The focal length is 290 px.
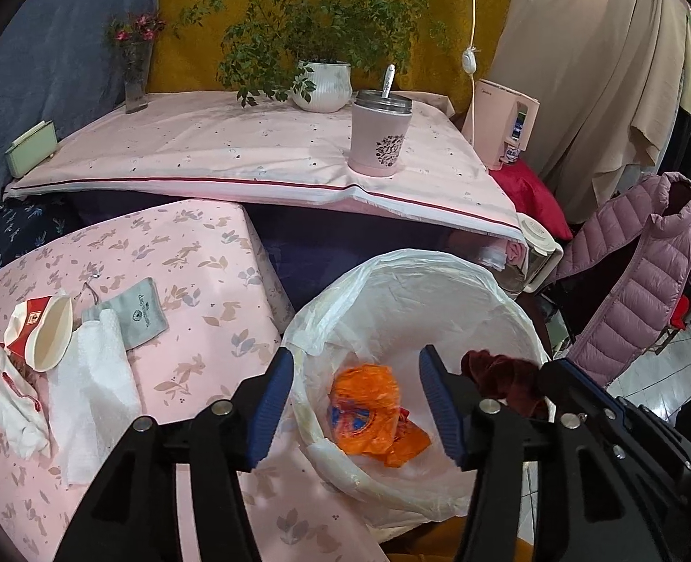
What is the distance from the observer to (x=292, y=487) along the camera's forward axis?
15.6 cm

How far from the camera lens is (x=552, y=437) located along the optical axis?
2.27 inches

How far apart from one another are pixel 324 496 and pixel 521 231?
0.414 metres

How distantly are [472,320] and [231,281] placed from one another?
0.272m

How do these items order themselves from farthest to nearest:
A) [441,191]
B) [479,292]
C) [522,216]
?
[522,216] → [441,191] → [479,292]

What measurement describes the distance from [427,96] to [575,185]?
61.1 cm

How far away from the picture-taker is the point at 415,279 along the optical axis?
12.34 inches

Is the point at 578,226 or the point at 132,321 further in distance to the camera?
the point at 578,226

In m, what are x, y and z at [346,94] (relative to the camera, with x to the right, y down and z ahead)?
(-0.002, -0.470, 0.617)

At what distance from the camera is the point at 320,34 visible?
53.6 cm

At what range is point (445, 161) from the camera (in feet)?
1.670

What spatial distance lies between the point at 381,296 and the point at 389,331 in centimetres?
7.3

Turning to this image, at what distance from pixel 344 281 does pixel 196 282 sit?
153mm

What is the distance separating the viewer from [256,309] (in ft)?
0.856

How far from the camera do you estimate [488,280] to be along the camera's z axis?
0.287 m

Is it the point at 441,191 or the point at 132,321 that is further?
the point at 441,191

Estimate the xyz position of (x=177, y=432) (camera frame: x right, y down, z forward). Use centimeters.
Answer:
(-5.2, 4.7, 6.8)

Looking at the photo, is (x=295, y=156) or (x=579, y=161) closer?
(x=295, y=156)

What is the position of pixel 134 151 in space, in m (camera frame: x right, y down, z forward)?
(-0.436, -0.260, 0.425)

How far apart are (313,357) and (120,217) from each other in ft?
1.224

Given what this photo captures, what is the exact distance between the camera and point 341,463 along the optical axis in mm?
162

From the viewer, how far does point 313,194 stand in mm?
368

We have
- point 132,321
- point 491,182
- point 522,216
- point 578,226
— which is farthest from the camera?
point 578,226
